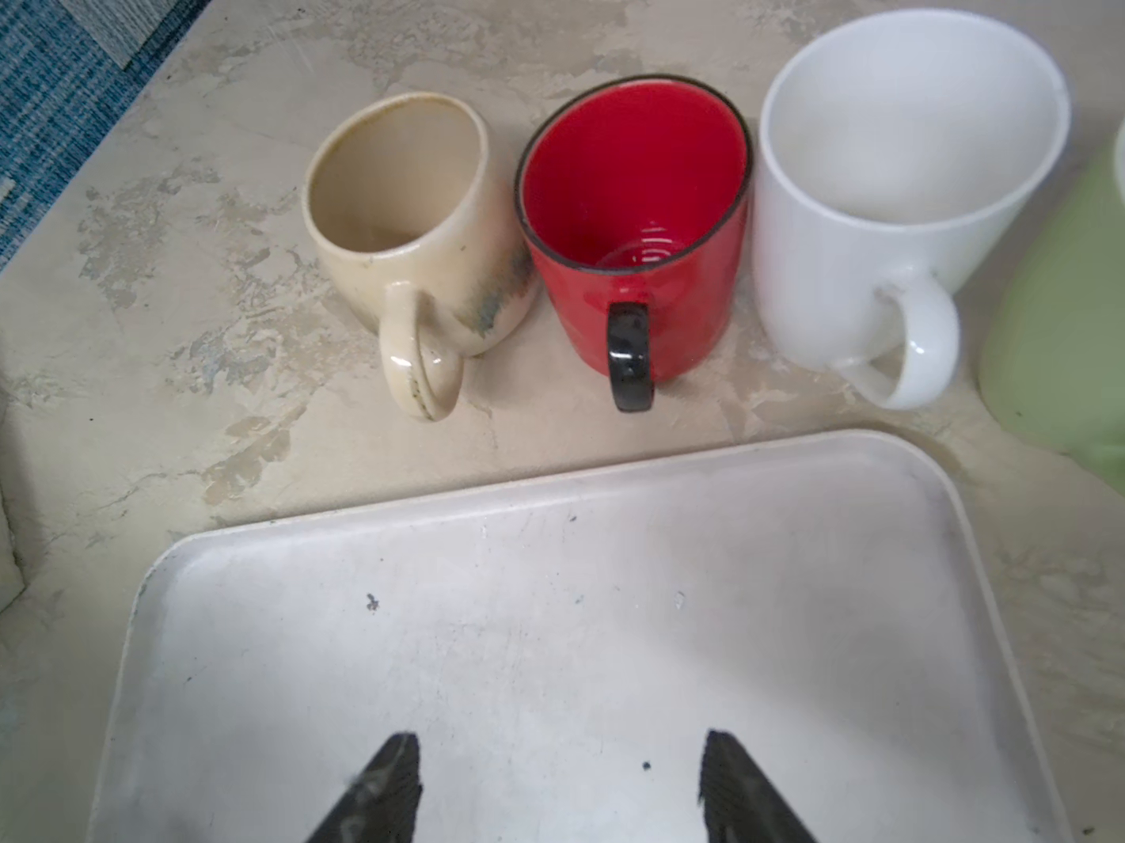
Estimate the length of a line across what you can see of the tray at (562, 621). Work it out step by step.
True span ≈ 38.2 cm
Edge pixels: (117, 690), (1021, 690)
Apparent span = 1021 − 117 = 904 px
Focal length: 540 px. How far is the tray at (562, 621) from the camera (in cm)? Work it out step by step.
Depth = focal length × true span / apparent span = 540 × 38.2 / 904 = 22.8 cm
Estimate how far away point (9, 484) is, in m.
0.342
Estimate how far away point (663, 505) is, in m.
0.239
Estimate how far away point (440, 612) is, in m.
0.246
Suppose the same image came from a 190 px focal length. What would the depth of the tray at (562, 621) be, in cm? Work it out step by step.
Depth = focal length × true span / apparent span = 190 × 38.2 / 904 = 8.0 cm
